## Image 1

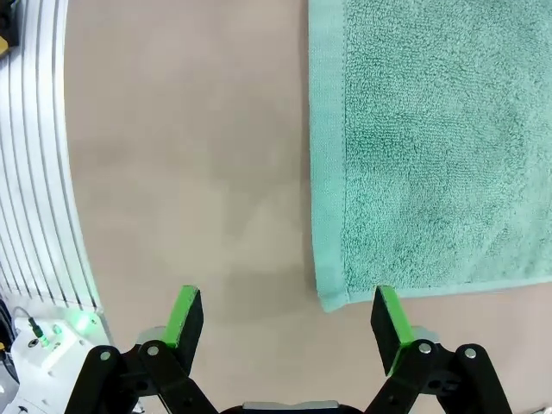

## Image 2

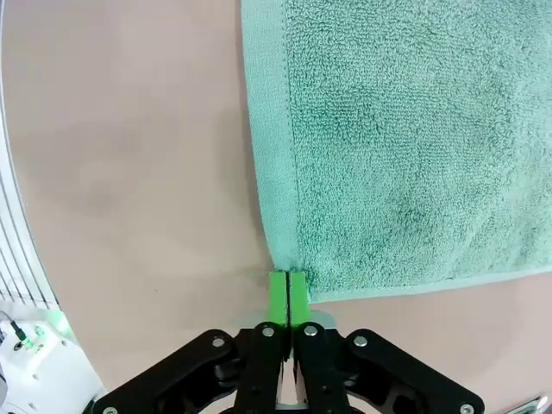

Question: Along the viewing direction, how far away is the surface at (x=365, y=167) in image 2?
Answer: 13.4 cm

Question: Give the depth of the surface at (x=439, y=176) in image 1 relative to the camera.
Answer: 15.2 cm

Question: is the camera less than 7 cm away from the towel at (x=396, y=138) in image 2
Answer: no

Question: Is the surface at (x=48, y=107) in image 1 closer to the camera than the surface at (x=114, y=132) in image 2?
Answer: no

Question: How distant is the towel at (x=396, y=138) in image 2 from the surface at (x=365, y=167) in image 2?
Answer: 2.0 cm

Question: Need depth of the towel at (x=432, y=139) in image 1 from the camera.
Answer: 14.6 cm

